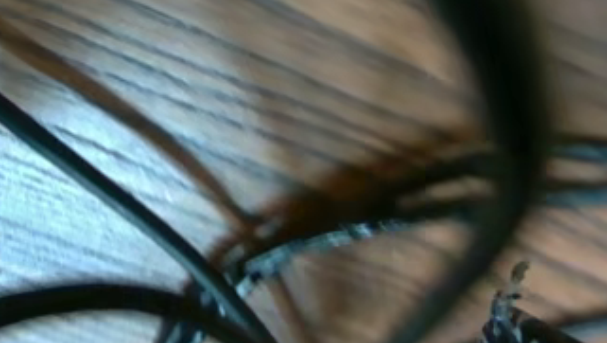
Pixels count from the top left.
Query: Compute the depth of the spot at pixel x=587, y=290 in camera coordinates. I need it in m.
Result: Around 0.148m.
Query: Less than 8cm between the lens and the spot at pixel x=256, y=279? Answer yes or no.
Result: No.
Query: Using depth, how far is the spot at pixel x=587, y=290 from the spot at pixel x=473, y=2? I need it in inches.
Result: Straight line: 2.9in.
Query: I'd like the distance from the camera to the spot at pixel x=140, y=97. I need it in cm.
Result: 11.1cm, roughly.
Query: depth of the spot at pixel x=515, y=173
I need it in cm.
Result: It's 12.9cm away.
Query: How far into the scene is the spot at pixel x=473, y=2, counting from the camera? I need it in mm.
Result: It's 108mm away.
